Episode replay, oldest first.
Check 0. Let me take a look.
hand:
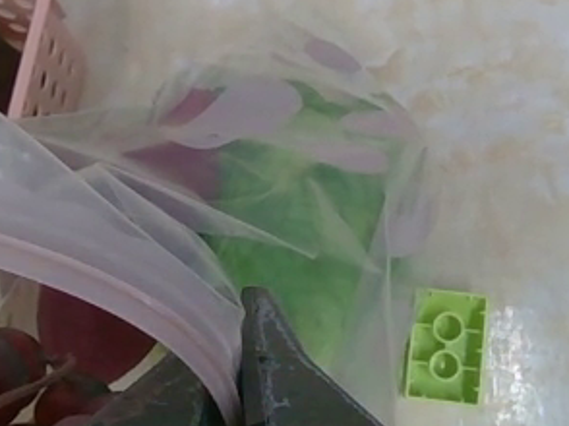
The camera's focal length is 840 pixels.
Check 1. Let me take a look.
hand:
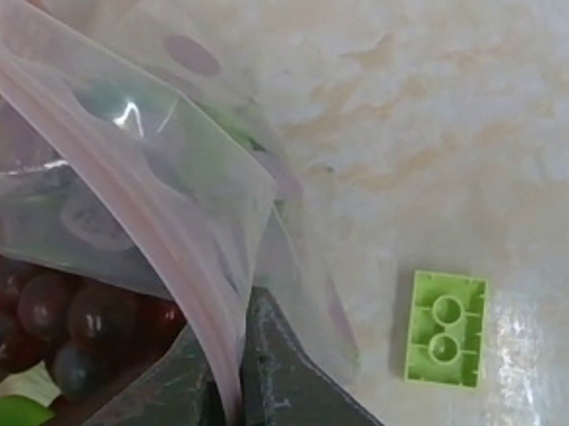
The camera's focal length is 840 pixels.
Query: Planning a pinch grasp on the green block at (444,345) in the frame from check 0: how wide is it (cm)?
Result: 3.2 cm
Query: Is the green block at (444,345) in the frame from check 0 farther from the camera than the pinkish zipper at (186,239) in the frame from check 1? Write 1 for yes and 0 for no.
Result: 1
